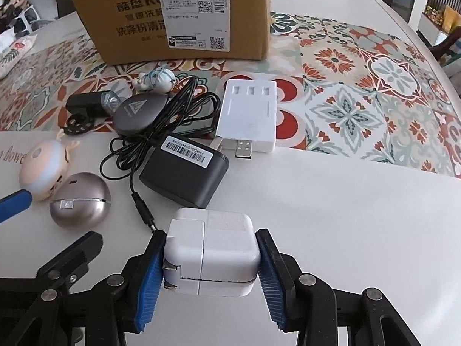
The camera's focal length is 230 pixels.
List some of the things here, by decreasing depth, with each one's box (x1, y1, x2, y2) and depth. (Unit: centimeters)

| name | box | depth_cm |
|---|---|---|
| grey oval device | [113, 92, 168, 136] | 19.8 |
| pink round device | [19, 132, 79, 201] | 18.7 |
| black plug | [131, 191, 157, 232] | 17.2 |
| grey oval device | [50, 172, 111, 228] | 16.3 |
| black power adapter | [139, 133, 229, 209] | 15.9 |

